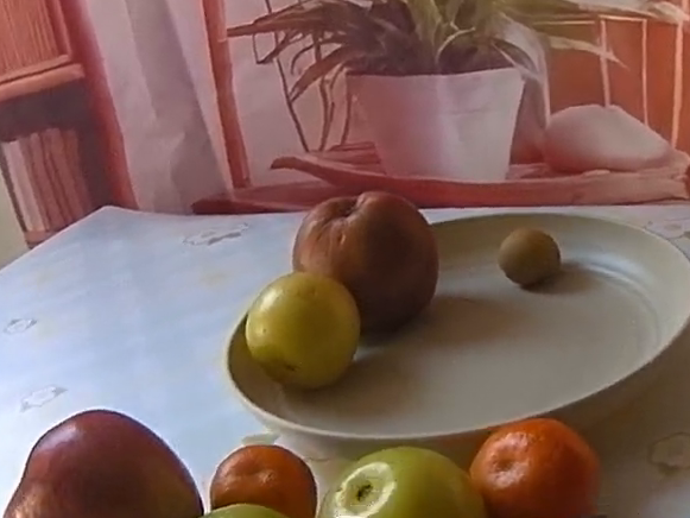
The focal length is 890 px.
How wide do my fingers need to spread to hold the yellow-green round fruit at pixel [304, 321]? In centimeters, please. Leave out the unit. 4.6
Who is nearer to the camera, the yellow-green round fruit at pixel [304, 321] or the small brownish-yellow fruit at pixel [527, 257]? yellow-green round fruit
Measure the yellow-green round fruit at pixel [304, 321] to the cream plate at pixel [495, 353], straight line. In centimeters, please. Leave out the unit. 7.9
